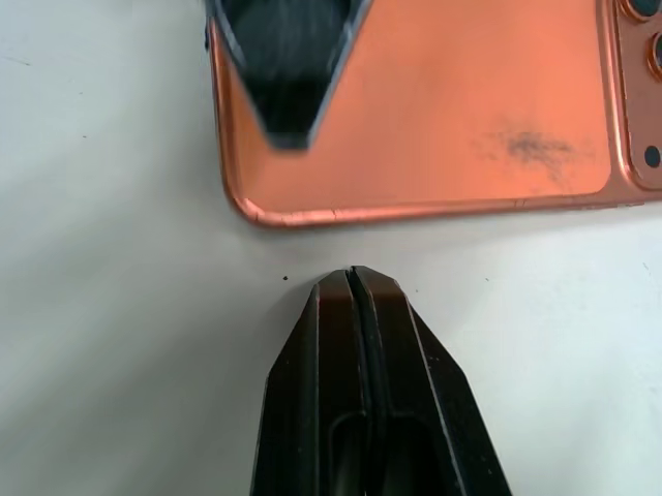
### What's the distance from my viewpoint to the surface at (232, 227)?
9.8 centimeters.

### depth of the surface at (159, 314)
9.1 centimeters.

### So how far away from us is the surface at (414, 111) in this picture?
10.4 centimeters.

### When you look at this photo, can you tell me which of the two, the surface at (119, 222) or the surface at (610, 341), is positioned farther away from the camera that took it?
The surface at (610, 341).

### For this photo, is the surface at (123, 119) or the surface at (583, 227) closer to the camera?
The surface at (123, 119).

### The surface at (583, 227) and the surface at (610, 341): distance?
3.7 centimeters.

